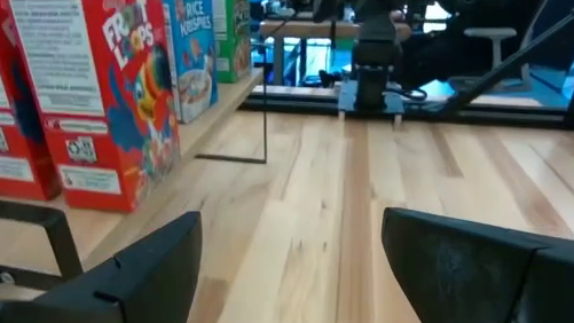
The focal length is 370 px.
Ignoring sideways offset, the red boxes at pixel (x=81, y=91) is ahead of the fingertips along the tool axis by 79 mm.
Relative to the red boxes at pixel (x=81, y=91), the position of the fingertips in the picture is lower.
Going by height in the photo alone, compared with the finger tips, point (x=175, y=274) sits lower.
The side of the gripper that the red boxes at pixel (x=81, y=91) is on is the left.
